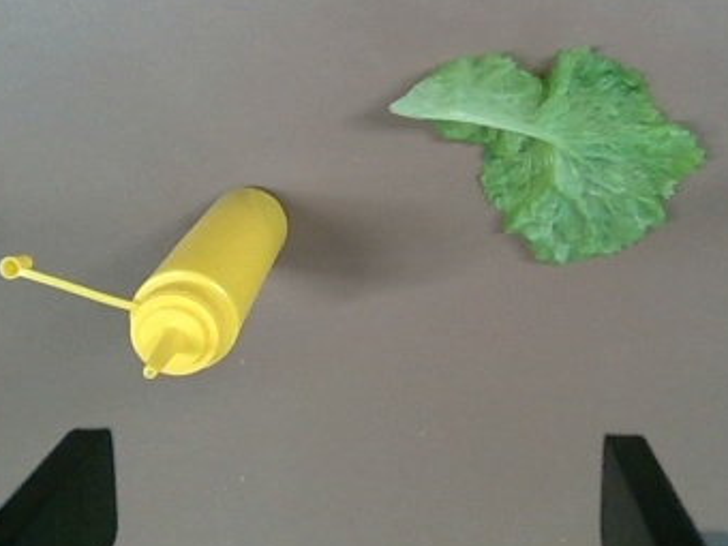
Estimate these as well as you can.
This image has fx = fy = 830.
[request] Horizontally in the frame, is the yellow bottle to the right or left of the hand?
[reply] left
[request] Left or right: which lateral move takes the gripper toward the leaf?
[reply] right
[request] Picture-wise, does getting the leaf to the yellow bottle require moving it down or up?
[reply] down
